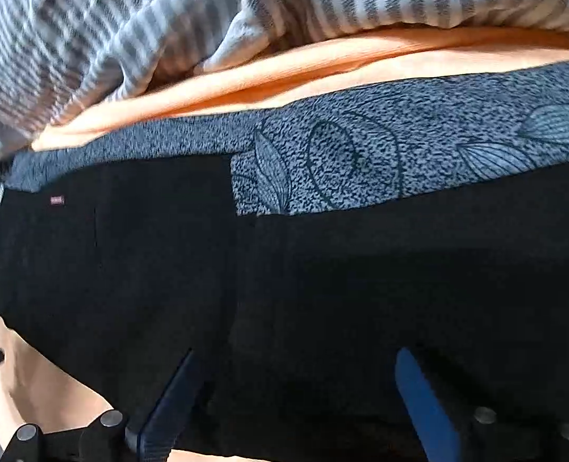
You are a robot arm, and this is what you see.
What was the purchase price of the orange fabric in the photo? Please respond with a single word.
Unknown

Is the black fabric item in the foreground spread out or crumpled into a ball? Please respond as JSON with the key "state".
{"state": "spread out"}

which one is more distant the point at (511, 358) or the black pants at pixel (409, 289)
black pants at pixel (409, 289)

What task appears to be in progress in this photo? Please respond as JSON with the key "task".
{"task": "handling or folding fabric items"}

